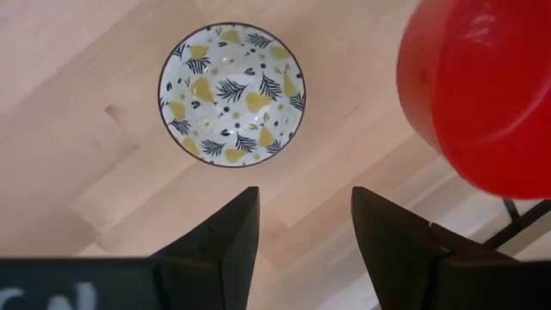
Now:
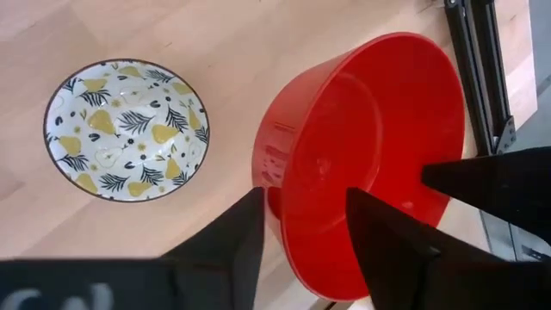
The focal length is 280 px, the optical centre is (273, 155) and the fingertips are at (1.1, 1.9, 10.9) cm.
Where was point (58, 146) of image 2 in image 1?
[169, 111]
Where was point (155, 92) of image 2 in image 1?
[251, 59]
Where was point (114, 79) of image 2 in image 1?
[214, 46]
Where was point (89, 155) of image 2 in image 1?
[191, 121]
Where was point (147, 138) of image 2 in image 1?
[241, 106]
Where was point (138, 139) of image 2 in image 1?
[233, 107]
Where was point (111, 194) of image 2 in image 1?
[211, 158]
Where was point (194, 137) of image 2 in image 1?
[288, 105]
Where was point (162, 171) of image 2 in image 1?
[255, 140]
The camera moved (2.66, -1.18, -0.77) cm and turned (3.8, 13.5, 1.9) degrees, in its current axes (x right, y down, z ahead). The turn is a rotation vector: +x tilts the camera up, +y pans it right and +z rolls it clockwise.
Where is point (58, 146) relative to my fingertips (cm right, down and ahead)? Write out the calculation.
Same point in image 1: (169, 111)
Lens distortion: small
Corrected for the turn = (169, 111) rotated by (-3.8, -13.5, -1.9) degrees = (85, 131)
Parallax in x = 85 - 58 = 27 px
Pixels from centre = 85 - 273 = -188 px
Depth = (focal length · move right - pixels from centre · move ahead) / parallax = (280 · 2.66 - (-188) · (-0.77)) / 27 = (744.8 - 144.76) / 27 = 600.04 / 27 = 22.2 cm
Right of the camera ≈ -17.2 cm
Down from the camera ≈ -0.7 cm
From the fingertips = (right, down, depth) - fingertips = (-17.2, -0.7, 22.2) - (1.1, 1.9, 10.9) = (-18.3, -2.6, 11.3) cm
Between the fingers? no
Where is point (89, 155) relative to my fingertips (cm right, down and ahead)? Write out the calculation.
Same point in image 1: (191, 121)
Lens distortion: small, but the shift is too small to rely on once the turn is undone
Depth by eye ≈ 24.1 cm
Right of the camera ≈ -16.0 cm
Down from the camera ≈ 0.0 cm
From the fingertips = (right, down, depth) - fingertips = (-16.0, 0.0, 24.1) - (1.1, 1.9, 10.9) = (-17.1, -1.9, 13.2) cm
Between the fingers? no
